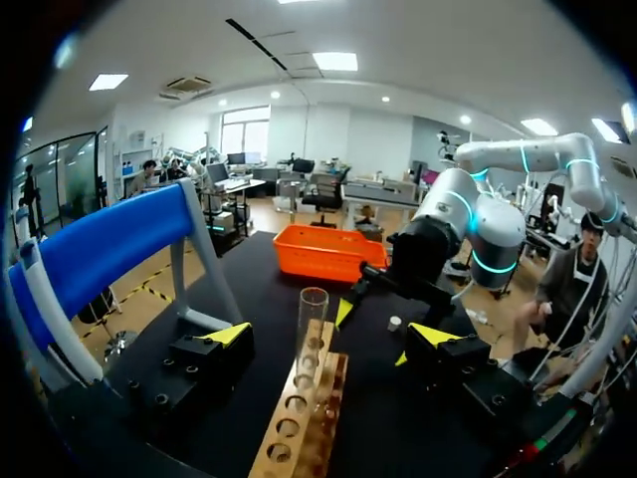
> What distance separates pixel column 347, row 392 from the camera (m)?
About 0.26 metres.
> How far is pixel column 384, row 380 from where the picture was taken (m)?
0.28 metres from the camera.
> Could you work out the distance between pixel column 203, row 190 and pixel column 347, row 392 (m)?
~2.03 metres
> What is the depth value of pixel column 203, row 190 (m)?
Looks like 1.69 metres.
> Could you figure out which of pixel column 329, row 82 and pixel column 331, row 160 is farther away?
It would be pixel column 331, row 160.
